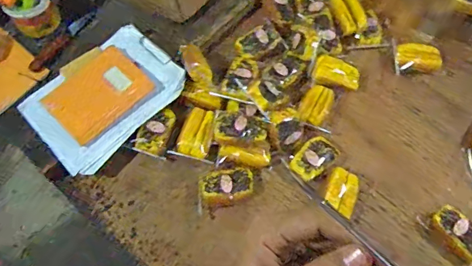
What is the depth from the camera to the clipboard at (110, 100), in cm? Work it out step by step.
Edge pixels: (48, 146), (163, 50)
Physical span across the line of sight ≈ 33.9 cm
Apparent span = sqrt((163 - 48)^2 + (146 - 50)^2) = 150 px
Focal length ≈ 420 px
Distance = focal length * physical span / apparent span = 420 * 33.9 / 150 = 94.9 cm
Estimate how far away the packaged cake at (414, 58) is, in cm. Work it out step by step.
Edge pixels: (393, 56), (442, 57)
Physical span across the line of sight ≈ 12.6 cm
Apparent span = sqrt((442 - 393)^2 + (57 - 56)^2) = 49 px
Distance = focal length * physical span / apparent span = 420 * 12.6 / 49 = 108.0 cm
